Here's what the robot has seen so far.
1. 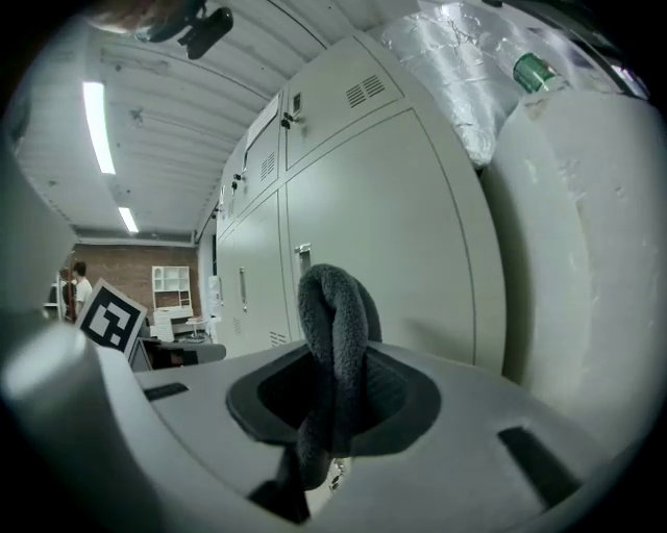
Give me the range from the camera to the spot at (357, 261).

19.8 cm

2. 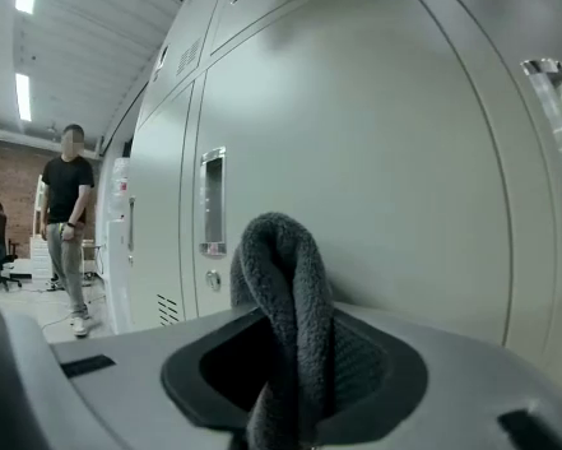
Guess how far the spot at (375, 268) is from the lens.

10.5 cm

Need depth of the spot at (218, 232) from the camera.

18.1 cm

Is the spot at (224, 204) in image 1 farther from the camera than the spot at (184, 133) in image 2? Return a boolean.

true

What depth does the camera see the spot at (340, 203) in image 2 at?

11.7 cm

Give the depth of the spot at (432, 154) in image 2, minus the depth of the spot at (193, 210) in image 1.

-246.1 cm

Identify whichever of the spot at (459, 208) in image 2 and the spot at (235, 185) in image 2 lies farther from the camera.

the spot at (235, 185) in image 2

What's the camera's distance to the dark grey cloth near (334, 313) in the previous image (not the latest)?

9.4 cm

